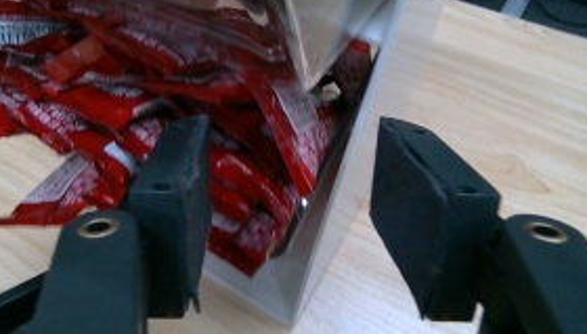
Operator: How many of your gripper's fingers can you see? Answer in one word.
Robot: Two
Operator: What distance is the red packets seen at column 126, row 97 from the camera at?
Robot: 13.6 cm
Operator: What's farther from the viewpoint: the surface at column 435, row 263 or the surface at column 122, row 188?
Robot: the surface at column 122, row 188
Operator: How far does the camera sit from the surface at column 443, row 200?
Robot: 7.8 cm
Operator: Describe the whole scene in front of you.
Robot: A pile of shiny red packets lies in and around a pale, white-sided container on a light wood-grain surface. My two dark gripper fingers are in the foreground, one on each side of the container's wall. Something clear and shiny hangs over the packets near the top of the view.
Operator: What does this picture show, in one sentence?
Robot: It shows a dark two-fingered gripper straddling the side of a pale container beside a heap of red packets on a wood-look surface.
